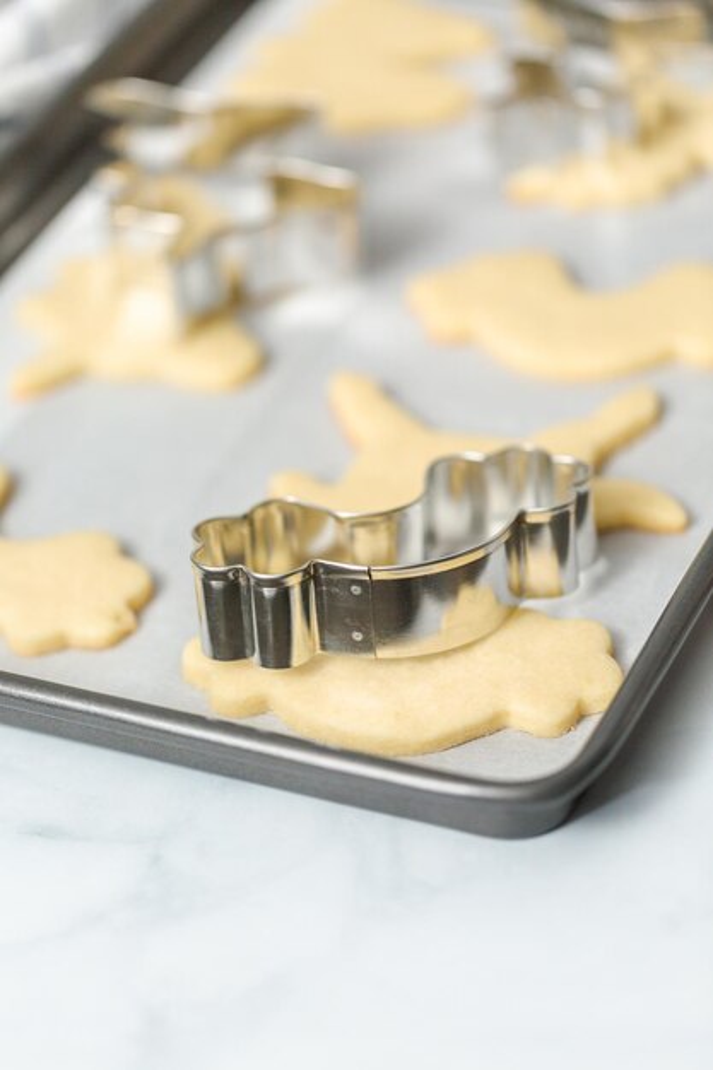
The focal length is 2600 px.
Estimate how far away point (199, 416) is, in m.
0.67
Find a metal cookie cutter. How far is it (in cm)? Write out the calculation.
Position in the image: (394, 563)
Endpoints: (199, 611), (592, 515)
Span in pixels = √((592 - 199)² + (611 - 515)²) = 405 px
Physical span ≈ 8.8 cm
Distance = focal length · physical span / span in pixels = 2600 · 8.8 / 405 = 56.5 cm
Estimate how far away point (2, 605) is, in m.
0.58
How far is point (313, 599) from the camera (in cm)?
54.7
